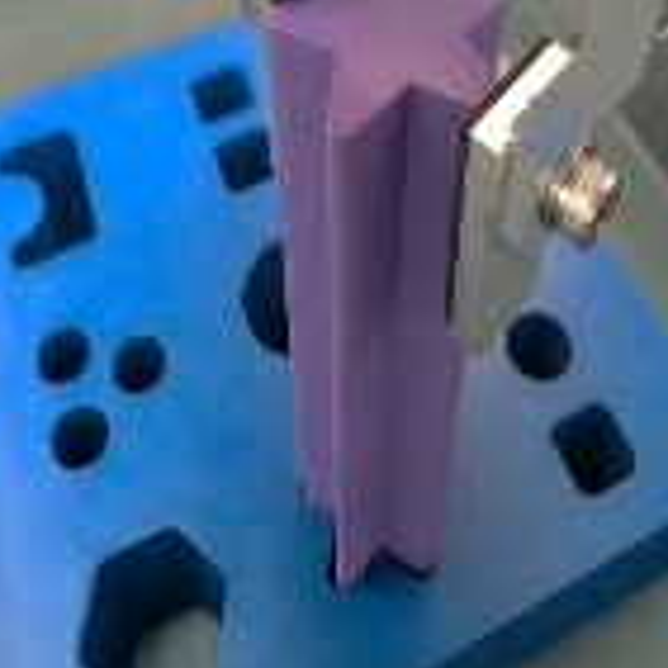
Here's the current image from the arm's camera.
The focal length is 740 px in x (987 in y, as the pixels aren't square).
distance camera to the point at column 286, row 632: 19.9 cm
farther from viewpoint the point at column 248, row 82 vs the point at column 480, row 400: The point at column 248, row 82
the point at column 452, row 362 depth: 14.9 cm
